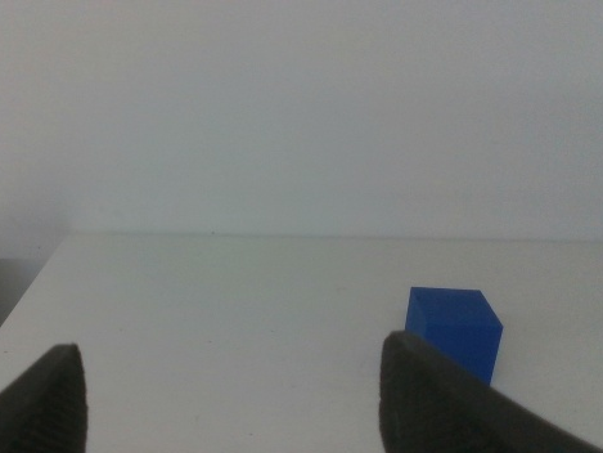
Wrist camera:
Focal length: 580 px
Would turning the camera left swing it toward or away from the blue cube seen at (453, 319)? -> away from
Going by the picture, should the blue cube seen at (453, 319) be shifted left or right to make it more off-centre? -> right
